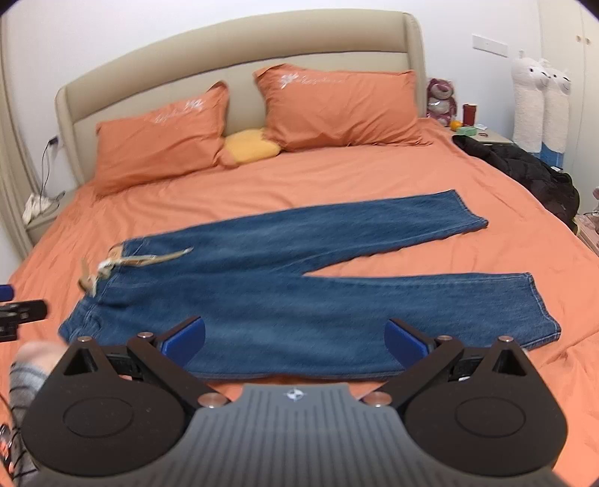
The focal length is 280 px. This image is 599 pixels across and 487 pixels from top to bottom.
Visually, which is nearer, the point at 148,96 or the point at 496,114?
the point at 148,96

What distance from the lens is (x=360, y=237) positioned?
0.562m

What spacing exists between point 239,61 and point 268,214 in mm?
850

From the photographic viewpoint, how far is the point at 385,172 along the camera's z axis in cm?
79.8

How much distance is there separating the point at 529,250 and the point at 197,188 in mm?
964

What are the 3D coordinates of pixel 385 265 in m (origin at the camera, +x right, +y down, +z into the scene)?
(0.161, 0.023, 0.500)

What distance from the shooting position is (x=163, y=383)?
0.062 m

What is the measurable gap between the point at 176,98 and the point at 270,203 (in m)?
0.808

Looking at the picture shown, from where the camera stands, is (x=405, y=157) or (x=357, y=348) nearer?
(x=357, y=348)

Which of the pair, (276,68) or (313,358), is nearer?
(313,358)

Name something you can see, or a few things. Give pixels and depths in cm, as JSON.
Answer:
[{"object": "pillows", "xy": [337, 105], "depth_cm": 94.1}]

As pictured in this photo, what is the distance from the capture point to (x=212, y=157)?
94.2 centimetres

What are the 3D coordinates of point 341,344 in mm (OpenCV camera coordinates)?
(61, 132, 384)

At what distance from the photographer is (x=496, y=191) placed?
0.654 meters

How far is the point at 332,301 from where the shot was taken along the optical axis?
431mm

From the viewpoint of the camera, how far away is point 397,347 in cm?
11.6

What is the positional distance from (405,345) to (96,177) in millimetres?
1304

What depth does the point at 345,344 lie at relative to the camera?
38.3 centimetres
